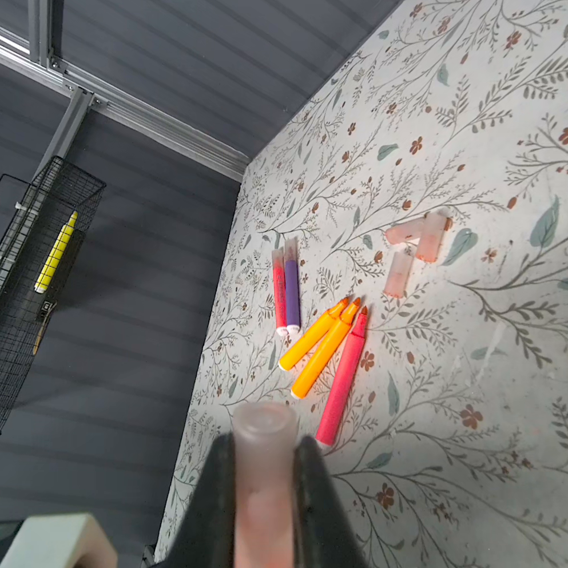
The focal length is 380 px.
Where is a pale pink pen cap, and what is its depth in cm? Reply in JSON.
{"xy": [403, 258], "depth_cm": 32.6}
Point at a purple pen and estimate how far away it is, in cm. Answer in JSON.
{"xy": [293, 241], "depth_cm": 54.4}
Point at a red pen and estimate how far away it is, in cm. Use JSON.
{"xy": [353, 344], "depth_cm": 34.6}
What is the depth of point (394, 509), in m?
0.267
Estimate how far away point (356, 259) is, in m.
0.404
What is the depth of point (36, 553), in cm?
10.3
